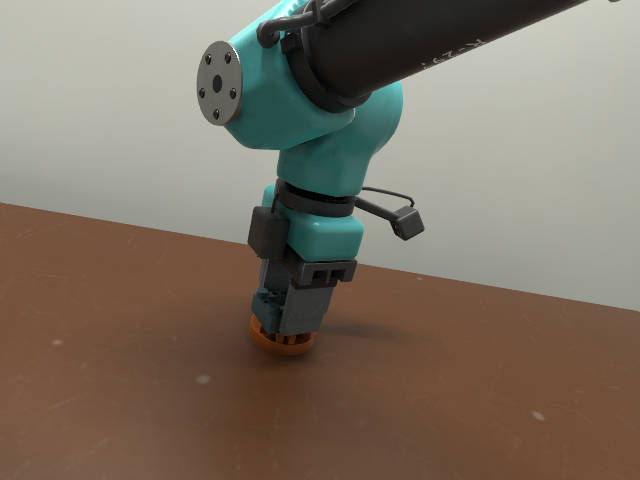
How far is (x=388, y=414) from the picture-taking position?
372 millimetres

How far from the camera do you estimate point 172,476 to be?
277mm

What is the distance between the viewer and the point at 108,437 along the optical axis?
0.291m

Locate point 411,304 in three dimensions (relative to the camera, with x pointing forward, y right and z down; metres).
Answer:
(0.564, 0.115, 0.081)

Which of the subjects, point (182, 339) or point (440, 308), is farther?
point (440, 308)

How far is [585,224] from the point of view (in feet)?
2.730

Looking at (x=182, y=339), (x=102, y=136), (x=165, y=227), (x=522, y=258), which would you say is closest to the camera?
(x=182, y=339)

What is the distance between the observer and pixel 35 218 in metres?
0.539

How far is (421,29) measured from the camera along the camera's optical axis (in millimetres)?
197

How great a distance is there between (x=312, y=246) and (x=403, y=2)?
189 mm

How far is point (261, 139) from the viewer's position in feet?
0.935

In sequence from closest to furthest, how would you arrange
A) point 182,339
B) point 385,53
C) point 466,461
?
point 385,53
point 466,461
point 182,339

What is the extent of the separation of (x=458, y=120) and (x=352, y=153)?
1.512ft

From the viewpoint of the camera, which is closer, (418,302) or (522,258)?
(418,302)

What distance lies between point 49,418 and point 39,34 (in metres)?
0.558

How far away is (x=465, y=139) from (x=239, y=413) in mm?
588

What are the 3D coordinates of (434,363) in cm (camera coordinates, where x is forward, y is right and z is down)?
(45.6, 11.7, 12.6)

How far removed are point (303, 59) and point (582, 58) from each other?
2.185 feet

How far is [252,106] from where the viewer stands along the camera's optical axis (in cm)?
26.3

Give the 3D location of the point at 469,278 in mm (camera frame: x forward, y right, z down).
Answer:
(854, 286, 74)

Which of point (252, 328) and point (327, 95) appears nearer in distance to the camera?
point (327, 95)

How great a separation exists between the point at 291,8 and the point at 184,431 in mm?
279

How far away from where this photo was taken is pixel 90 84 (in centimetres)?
65.1
